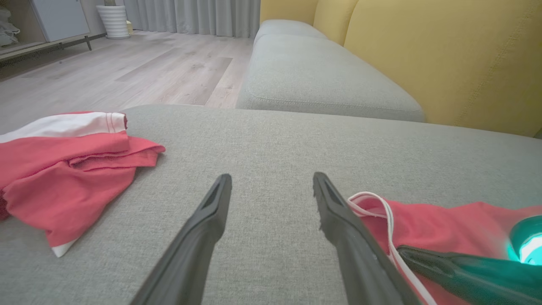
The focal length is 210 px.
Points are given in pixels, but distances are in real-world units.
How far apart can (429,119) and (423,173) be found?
19.55 inches

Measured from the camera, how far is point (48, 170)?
17.3 centimetres

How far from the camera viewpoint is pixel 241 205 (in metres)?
0.210

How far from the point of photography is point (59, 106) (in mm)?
1098

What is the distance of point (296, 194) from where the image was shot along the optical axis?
0.224 metres

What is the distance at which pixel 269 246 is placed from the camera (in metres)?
0.179

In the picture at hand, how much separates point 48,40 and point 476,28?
2.724m

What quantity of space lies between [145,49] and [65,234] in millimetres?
2710

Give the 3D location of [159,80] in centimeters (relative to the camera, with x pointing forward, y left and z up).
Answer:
(150.9, 82.1, 60.4)

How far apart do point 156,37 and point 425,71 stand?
3.308 m

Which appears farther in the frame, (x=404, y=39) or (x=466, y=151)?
(x=404, y=39)

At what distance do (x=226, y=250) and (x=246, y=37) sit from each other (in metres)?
3.772

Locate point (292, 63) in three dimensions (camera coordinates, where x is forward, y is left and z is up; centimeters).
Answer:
(72.9, -7.8, 34.9)

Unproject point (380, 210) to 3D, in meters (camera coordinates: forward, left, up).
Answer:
(0.162, -0.087, -0.039)

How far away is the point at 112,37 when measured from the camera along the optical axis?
2.593 metres

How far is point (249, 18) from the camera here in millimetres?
3159

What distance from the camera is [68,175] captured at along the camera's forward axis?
18.3cm

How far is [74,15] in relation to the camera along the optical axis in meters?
1.791

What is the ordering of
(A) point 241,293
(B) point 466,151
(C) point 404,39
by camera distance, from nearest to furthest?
(A) point 241,293 < (B) point 466,151 < (C) point 404,39

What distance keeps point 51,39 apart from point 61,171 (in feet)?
8.030

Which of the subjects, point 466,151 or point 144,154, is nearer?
point 144,154

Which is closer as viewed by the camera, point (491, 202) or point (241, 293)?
point (241, 293)

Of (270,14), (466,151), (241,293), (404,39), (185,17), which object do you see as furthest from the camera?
(185,17)
